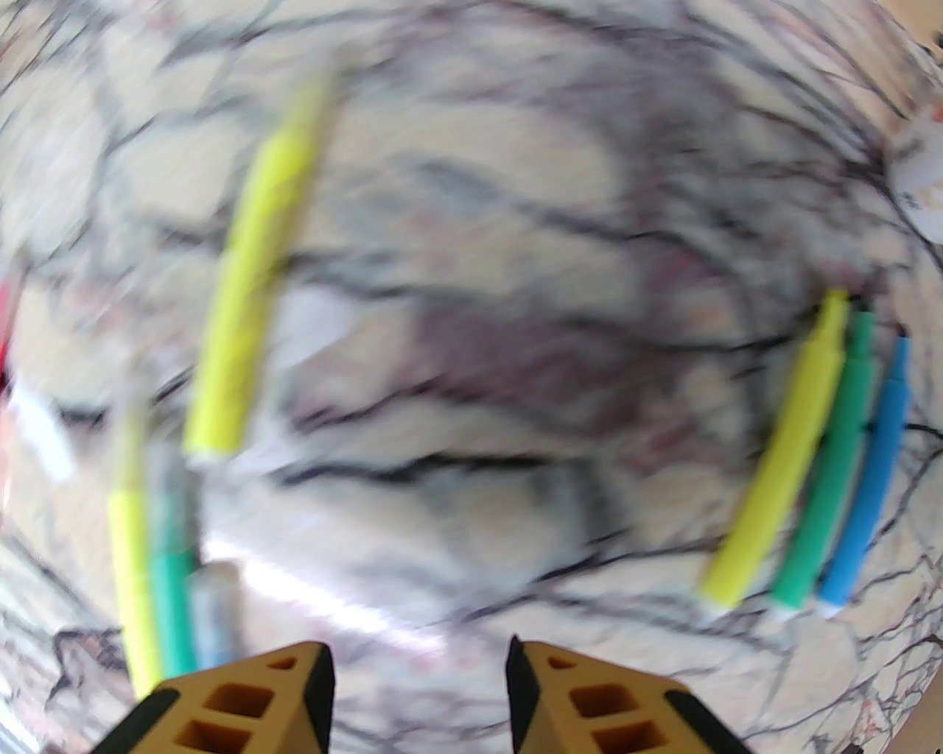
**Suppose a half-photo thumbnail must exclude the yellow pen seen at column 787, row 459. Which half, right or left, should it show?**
Left

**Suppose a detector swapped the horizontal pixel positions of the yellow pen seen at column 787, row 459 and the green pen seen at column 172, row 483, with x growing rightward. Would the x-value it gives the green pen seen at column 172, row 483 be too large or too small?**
Too large

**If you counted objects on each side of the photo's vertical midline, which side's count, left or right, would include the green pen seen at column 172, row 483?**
Left

